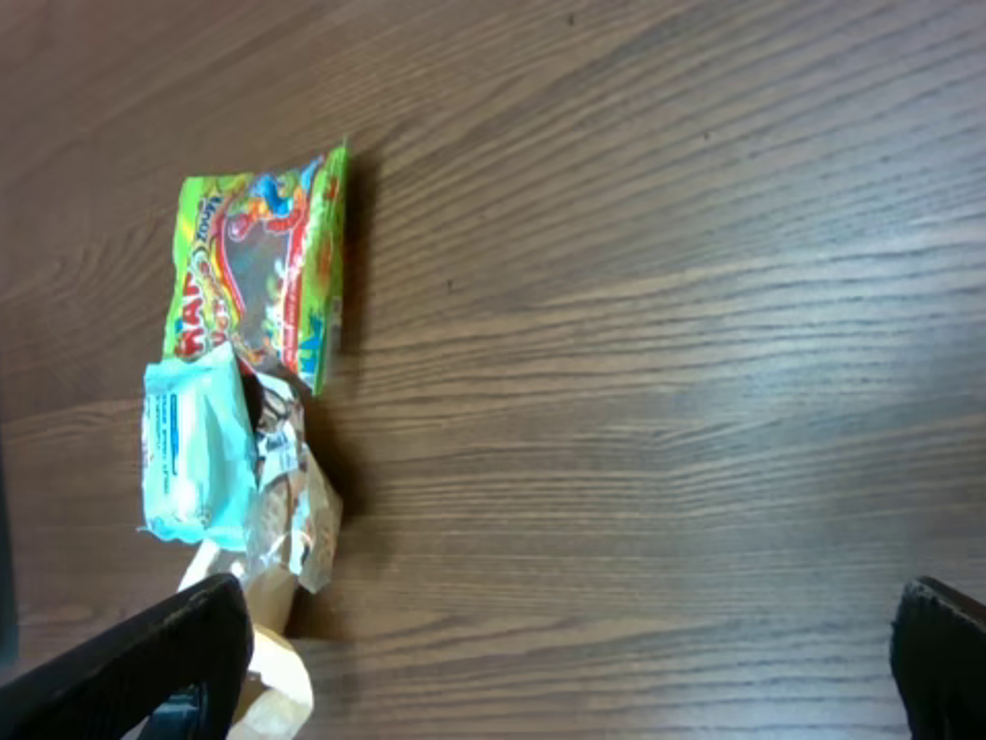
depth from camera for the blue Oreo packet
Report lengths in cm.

Roughly 40.1cm from the viewpoint.

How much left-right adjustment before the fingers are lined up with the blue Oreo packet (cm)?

It comes to 22.4cm to the left.

